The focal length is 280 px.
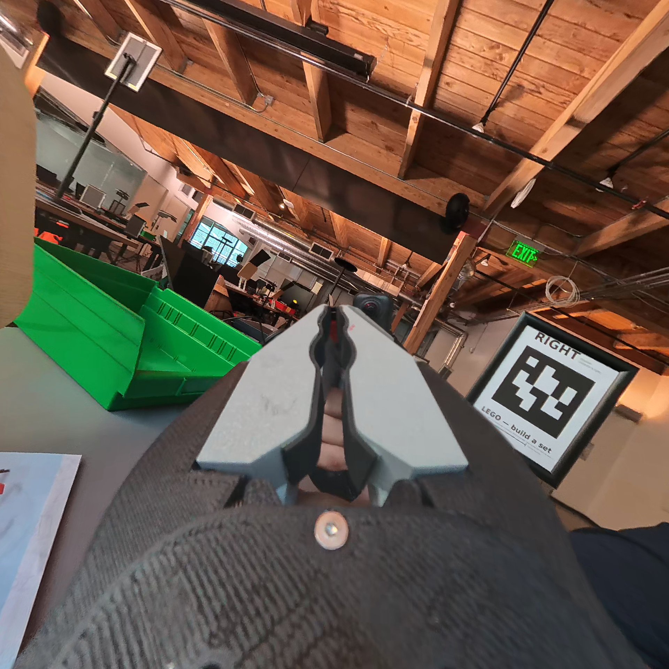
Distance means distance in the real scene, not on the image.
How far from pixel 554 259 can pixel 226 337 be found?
176.96 inches

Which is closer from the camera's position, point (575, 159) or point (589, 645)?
point (589, 645)

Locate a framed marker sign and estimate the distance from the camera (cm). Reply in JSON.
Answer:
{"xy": [543, 398], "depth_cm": 63.8}

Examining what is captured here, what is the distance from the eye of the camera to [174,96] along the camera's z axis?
166.29 inches

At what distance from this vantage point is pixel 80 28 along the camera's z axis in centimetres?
425.3

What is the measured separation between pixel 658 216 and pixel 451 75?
7.472ft

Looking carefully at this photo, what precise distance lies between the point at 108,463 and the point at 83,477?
0.92 inches

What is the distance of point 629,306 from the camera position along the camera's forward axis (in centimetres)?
360.8

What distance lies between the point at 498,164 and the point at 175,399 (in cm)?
406.7

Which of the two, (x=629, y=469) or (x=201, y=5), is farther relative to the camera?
(x=629, y=469)

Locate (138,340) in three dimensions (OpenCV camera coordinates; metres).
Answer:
(-0.189, 0.006, 0.270)

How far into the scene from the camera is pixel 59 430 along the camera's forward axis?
0.757ft

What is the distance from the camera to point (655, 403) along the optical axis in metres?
4.033

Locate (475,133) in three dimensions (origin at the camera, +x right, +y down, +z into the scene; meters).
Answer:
(1.234, -1.762, 2.458)

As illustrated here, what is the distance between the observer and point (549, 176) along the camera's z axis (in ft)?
9.656

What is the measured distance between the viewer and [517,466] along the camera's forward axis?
0.064 m

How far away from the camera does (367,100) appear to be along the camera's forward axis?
327.7 cm

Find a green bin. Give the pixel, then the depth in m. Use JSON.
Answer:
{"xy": [108, 344], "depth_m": 0.285}

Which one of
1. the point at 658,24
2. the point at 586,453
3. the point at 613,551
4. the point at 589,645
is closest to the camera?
the point at 589,645

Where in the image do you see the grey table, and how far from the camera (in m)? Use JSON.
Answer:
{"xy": [54, 398], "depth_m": 0.263}
